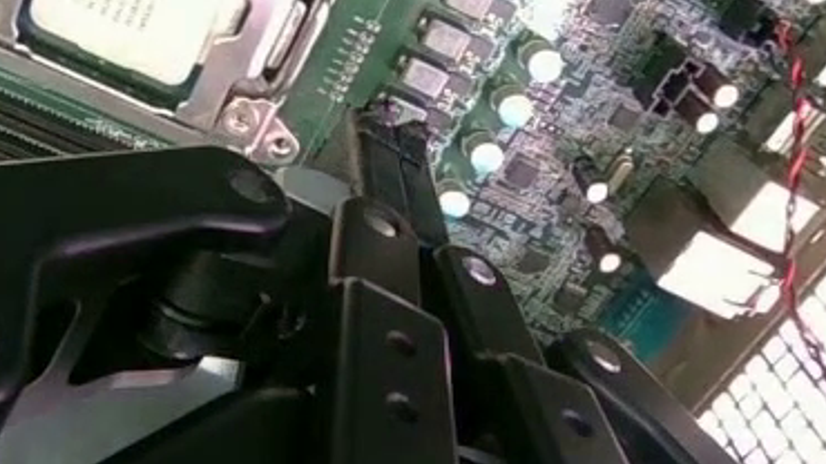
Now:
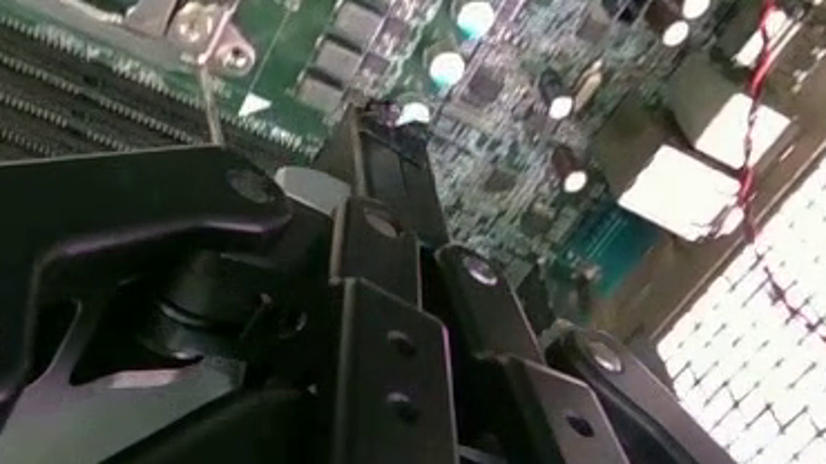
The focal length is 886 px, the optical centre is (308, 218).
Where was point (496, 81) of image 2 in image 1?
[532, 166]
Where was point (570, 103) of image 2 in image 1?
[605, 188]
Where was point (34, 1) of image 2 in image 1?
[86, 95]
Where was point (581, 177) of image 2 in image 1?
[615, 258]
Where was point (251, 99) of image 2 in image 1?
hidden
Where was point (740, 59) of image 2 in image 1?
[768, 145]
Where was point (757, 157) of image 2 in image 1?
[791, 241]
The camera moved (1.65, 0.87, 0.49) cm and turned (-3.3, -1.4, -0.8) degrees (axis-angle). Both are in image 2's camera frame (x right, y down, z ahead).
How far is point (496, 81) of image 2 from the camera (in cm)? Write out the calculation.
Same point in image 1: (532, 166)
Lens distortion: small
Corrected for the turn = (532, 166) rotated by (3.3, 1.4, 0.8) degrees = (557, 117)
Parallax in x = 557 − 496 = 61 px
Pixels from centre = 557 − 308 = 249 px
Depth = (focal length × move right − pixels from centre × move ahead) ÷ parallax = (886 × 1.65 − 249 × 0.49) ÷ 61 = (1461.9 − 122.01) ÷ 61 = 1339.89 ÷ 61 = 22.0 cm
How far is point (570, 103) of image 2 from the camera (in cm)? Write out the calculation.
Same point in image 1: (605, 188)
Lens distortion: small
Corrected for the turn = (605, 188) rotated by (3.3, 1.4, 0.8) degrees = (631, 141)
Parallax in x = 631 − 570 = 61 px
Pixels from centre = 631 − 308 = 323 px
Depth = (focal length × move right − pixels from centre × move ahead) ÷ parallax = (886 × 1.65 − 323 × 0.49) ÷ 61 = (1461.9 − 158.27) ÷ 61 = 1303.63 ÷ 61 = 21.4 cm
